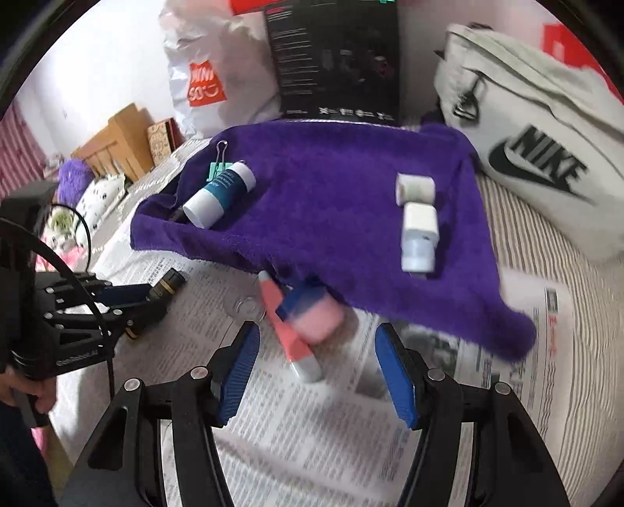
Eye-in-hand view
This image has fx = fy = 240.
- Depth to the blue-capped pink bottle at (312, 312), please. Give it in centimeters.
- 14 cm.
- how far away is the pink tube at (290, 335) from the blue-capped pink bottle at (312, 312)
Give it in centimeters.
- 2 cm.
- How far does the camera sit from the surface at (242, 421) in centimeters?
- 12 cm.
